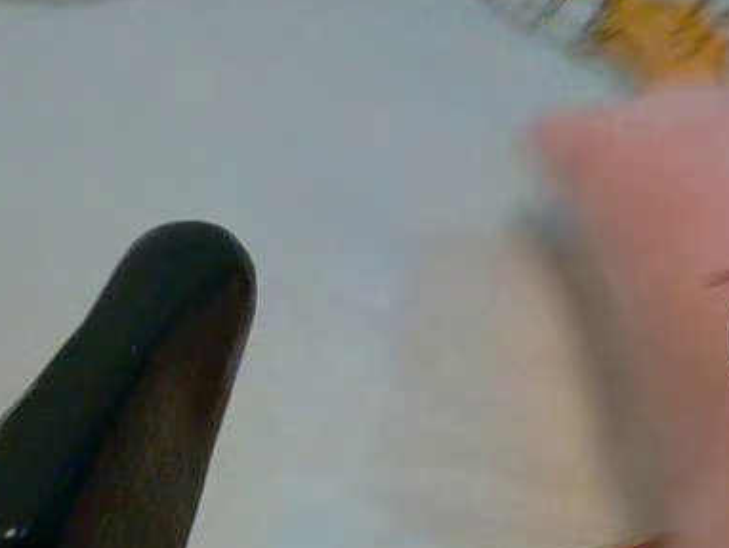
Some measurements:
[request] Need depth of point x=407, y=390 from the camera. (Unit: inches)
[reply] Its depth is about 15.3 in.
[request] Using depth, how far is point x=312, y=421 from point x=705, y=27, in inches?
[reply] Estimated: 23.8 in.
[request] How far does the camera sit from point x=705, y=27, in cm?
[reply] Looks like 74.3 cm.
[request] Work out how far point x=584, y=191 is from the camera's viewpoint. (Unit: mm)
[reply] Point x=584, y=191 sits about 375 mm away.
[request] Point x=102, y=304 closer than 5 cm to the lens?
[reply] no
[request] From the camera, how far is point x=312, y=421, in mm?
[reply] Close to 374 mm.
